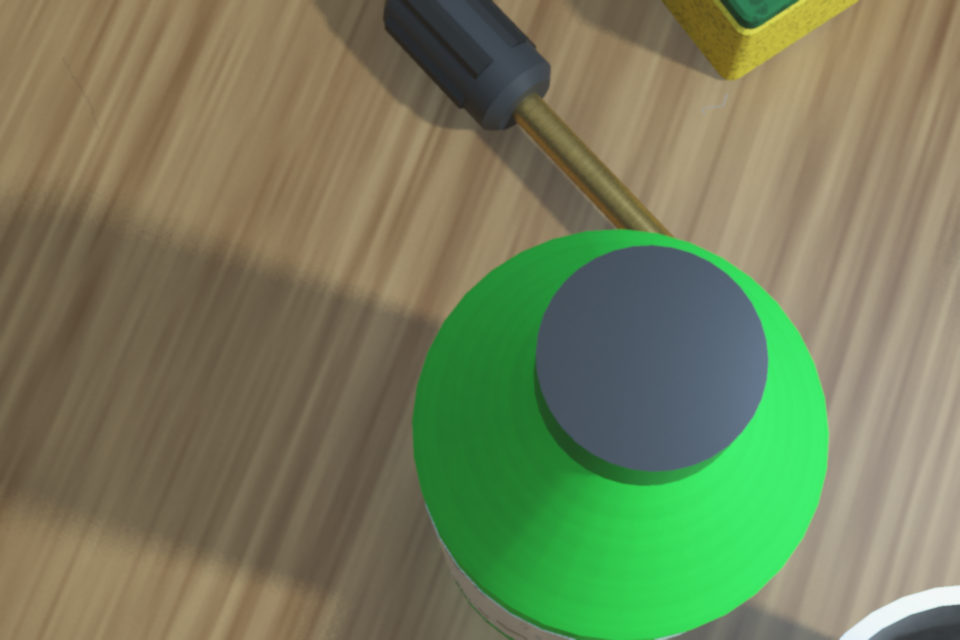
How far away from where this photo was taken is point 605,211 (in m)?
0.354

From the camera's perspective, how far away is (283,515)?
0.350 meters

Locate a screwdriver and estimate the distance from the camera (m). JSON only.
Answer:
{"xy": [506, 90], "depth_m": 0.352}

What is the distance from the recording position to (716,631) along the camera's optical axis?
0.342m

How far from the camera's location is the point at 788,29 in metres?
0.363

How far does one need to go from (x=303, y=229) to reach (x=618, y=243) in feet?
0.486

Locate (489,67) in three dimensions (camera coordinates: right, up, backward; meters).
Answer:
(0.002, 0.061, -0.353)

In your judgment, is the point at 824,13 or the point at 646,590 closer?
the point at 646,590

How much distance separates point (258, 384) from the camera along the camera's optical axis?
0.358 meters

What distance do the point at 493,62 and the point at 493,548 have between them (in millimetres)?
162

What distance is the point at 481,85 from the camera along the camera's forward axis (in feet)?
1.161

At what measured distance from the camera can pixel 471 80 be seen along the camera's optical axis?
1.165ft

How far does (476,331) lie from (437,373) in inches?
0.41

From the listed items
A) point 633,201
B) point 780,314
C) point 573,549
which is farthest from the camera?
point 633,201

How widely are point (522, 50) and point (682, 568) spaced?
6.84 inches

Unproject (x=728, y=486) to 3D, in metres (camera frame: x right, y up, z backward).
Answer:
(0.036, -0.024, -0.210)

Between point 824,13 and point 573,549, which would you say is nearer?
point 573,549

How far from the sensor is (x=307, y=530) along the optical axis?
0.349 m
